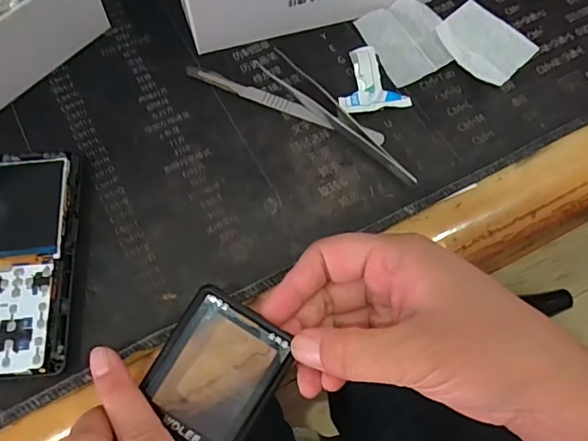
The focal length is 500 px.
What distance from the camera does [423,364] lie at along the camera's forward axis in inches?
7.81

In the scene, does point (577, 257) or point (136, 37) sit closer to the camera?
point (136, 37)

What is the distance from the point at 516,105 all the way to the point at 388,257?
0.17 meters

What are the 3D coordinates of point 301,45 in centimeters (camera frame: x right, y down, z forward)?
(0.5, -12.0, 34.0)

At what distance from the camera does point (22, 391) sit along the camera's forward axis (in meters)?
0.24

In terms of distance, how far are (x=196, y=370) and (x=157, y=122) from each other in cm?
15.2

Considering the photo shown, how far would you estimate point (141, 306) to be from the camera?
0.876 ft

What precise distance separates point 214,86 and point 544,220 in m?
0.22

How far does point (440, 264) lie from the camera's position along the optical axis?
0.21 meters

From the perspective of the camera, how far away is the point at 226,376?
25.8cm

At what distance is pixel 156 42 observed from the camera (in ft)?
1.10

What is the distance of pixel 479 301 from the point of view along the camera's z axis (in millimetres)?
203

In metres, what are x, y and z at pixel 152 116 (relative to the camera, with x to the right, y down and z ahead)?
(-0.088, -0.065, 0.311)

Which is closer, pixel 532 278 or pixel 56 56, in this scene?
pixel 56 56

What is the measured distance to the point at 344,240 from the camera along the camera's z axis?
0.24 metres

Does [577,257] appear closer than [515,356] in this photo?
No

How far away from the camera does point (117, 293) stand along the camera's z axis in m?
0.27

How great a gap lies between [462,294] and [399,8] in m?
0.22

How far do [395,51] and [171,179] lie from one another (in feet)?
0.56

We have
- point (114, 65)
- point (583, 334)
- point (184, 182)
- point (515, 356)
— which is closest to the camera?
point (515, 356)

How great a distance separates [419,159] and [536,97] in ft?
0.32

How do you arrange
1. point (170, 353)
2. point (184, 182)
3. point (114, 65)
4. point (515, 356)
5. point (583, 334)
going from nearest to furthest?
1. point (515, 356)
2. point (170, 353)
3. point (184, 182)
4. point (114, 65)
5. point (583, 334)

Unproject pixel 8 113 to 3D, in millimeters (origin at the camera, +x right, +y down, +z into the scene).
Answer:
(-177, -67, 309)
